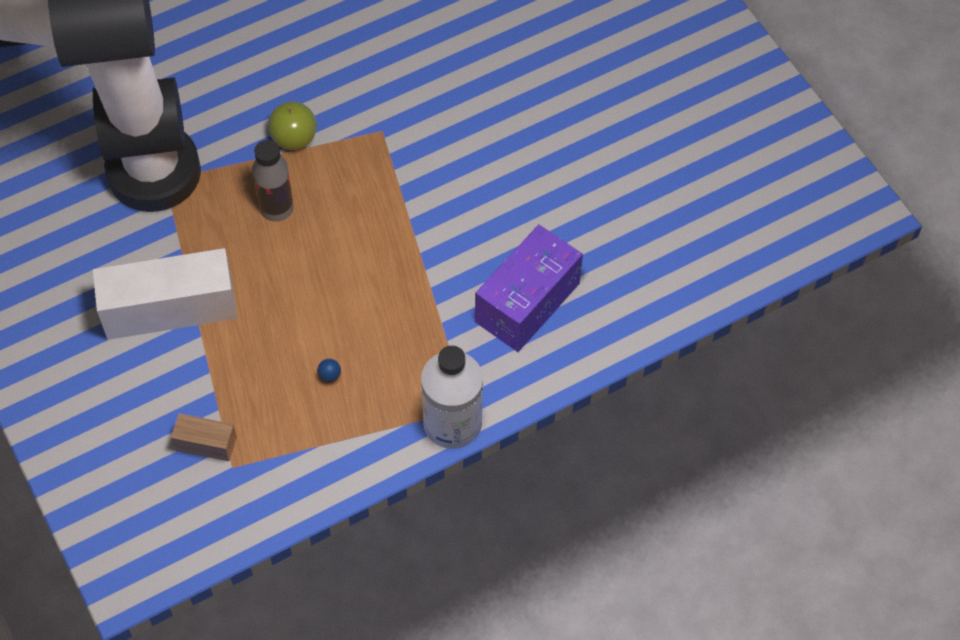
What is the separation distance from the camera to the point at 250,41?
2366 mm

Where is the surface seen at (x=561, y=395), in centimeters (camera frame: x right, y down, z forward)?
(9.7, 8.9, 211.7)

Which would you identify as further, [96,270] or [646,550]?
[646,550]

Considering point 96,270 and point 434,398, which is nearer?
point 434,398

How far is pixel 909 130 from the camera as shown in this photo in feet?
10.196

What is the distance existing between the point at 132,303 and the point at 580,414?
3.126 feet

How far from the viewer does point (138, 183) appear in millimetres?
2215

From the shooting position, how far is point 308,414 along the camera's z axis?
2.102 meters

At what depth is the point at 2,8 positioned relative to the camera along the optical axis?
2.082 metres

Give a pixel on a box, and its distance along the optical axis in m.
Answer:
(528, 288), 2.103 m

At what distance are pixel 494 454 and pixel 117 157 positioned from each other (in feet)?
2.942

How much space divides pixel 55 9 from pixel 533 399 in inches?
27.74

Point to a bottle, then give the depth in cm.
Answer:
(452, 398), 197.8 cm

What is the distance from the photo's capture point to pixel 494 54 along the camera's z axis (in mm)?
2359

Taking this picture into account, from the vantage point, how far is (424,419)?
206.5 cm

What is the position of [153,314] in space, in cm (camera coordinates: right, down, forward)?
(-38.7, -0.7, 211.7)

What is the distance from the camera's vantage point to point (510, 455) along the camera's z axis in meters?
2.803

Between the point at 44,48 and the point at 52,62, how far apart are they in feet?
0.087

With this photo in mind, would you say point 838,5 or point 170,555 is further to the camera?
point 838,5
